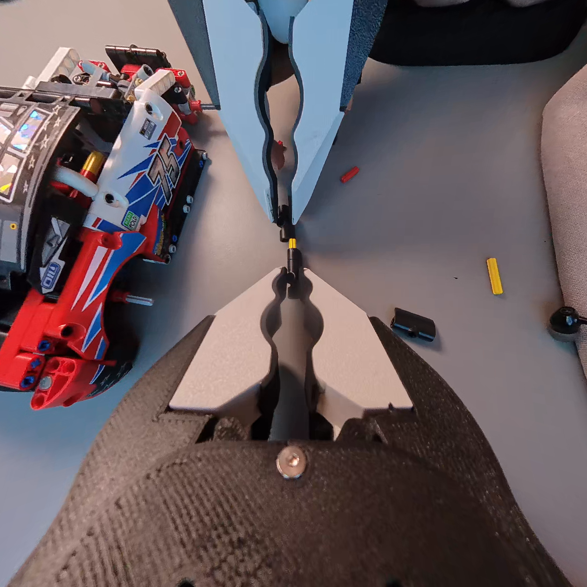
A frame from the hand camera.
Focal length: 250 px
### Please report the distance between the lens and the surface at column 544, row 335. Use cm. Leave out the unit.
14.8

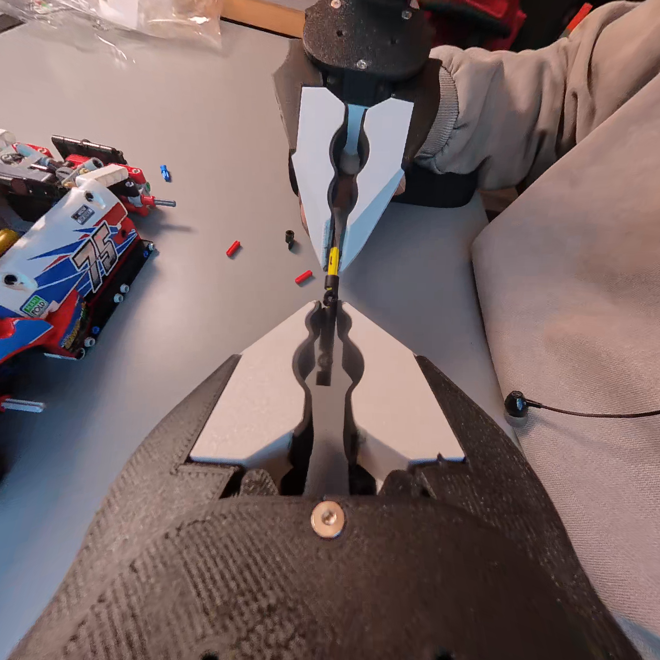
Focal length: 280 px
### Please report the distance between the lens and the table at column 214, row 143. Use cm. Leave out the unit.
28.6

